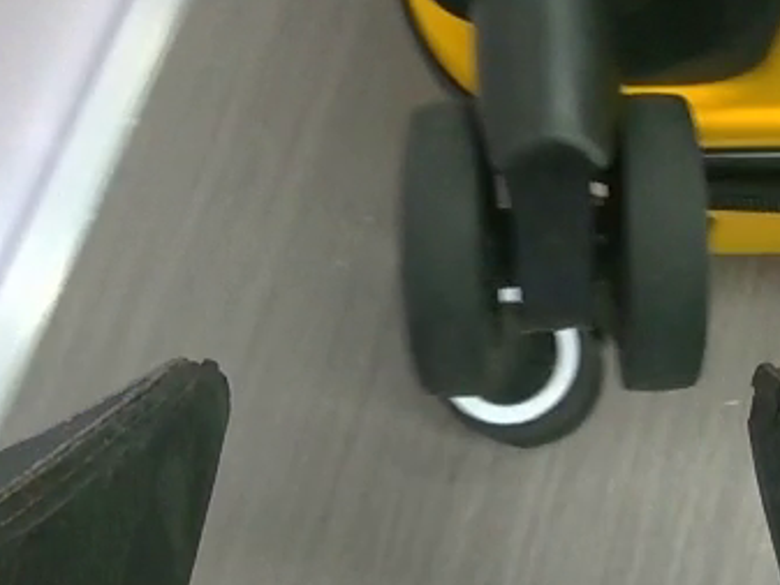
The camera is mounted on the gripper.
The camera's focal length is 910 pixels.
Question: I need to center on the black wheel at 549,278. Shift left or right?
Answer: Right

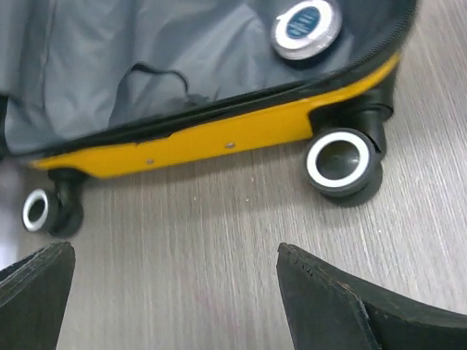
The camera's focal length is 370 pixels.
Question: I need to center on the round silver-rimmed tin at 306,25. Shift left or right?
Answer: Right

